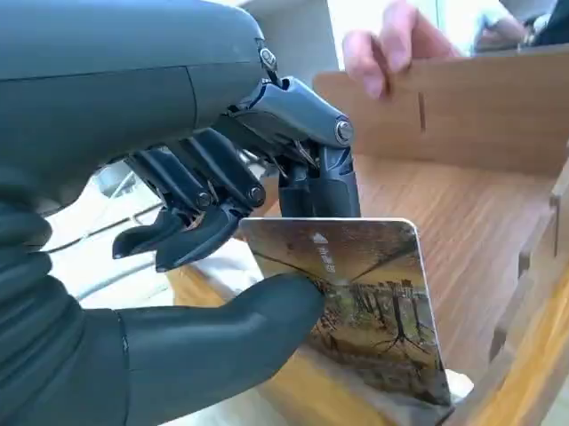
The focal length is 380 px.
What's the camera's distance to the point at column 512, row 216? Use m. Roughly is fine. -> 0.17
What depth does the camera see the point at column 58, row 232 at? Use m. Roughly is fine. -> 0.53
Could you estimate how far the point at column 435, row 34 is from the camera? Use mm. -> 220
